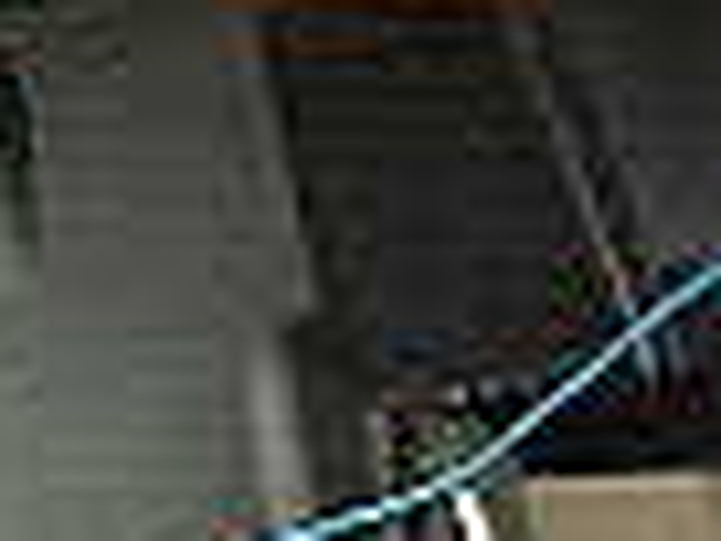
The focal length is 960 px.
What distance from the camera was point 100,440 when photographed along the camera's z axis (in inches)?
15.49

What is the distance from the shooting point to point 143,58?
458 millimetres

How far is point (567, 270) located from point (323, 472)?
0.667ft

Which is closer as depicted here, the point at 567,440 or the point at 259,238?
the point at 567,440

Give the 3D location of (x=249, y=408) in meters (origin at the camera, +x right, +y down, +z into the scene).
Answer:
(-0.049, 0.061, 0.416)

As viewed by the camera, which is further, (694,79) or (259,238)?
(694,79)

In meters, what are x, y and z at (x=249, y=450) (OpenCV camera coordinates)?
(-0.048, 0.078, 0.409)

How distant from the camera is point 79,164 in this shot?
1.420 ft

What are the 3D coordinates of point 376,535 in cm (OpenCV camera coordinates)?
(0.6, 11.0, 39.6)

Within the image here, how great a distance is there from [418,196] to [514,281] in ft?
0.223

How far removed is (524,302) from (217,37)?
21.0 cm

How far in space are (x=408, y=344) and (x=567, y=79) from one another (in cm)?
19.8

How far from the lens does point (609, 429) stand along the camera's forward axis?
1.241 ft

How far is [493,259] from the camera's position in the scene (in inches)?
20.72

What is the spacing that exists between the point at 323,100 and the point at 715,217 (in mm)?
228

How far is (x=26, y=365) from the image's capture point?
0.396 meters

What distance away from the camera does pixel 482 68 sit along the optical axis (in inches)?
22.81

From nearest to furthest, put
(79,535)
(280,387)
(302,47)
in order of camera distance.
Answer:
(79,535)
(280,387)
(302,47)

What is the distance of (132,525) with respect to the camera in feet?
1.261

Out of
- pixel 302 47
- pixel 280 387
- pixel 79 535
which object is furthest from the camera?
pixel 302 47

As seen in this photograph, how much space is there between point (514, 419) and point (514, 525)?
94 mm

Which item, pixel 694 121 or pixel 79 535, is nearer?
pixel 79 535

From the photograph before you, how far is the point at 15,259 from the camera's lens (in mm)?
409
